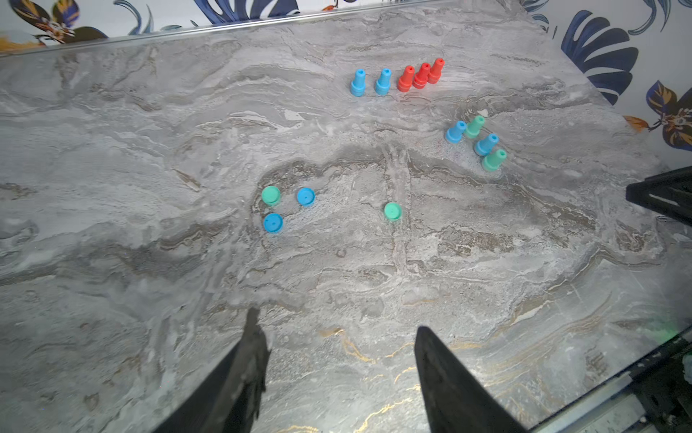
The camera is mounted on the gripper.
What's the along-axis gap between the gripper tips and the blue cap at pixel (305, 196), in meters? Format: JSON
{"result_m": 0.260}
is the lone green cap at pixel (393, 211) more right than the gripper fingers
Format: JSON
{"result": true}
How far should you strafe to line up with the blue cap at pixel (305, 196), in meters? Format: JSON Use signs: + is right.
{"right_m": -0.052}
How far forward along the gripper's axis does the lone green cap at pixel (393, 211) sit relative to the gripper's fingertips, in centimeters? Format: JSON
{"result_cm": 25.6}
